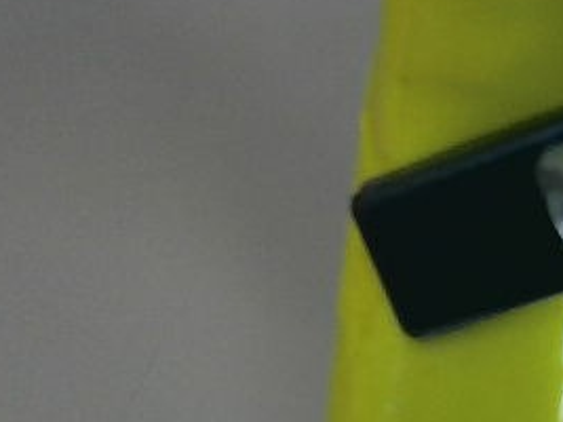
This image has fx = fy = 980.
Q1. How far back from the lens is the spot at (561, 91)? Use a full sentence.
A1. As far as I can tell, the spot at (561, 91) is 12.2 cm from the camera.

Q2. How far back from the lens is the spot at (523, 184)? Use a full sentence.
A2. As far as I can tell, the spot at (523, 184) is 11.8 cm from the camera.

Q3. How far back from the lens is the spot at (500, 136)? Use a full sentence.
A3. As far as I can tell, the spot at (500, 136) is 12.1 cm from the camera.

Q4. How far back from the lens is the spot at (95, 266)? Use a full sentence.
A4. As far as I can tell, the spot at (95, 266) is 40.5 cm from the camera.

